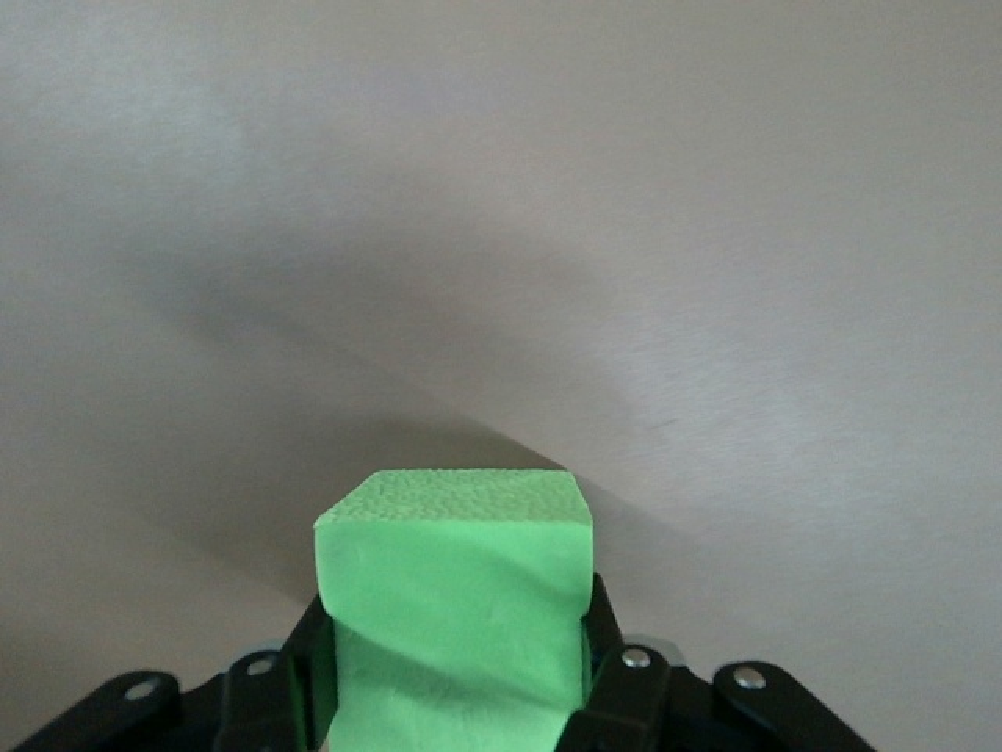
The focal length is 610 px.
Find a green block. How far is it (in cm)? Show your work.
Position in the image: (454, 572)
Opposite edges: (327, 611), (584, 611)
Size in the image = 584 - 327 = 257 px
Physical size ~ 5.7 cm
Depth = focal length * physical size / size in the image = 610 * 5.7 / 257 = 13.5 cm
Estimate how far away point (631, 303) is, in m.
0.189
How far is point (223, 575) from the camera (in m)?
0.201
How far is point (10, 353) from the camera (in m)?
0.196
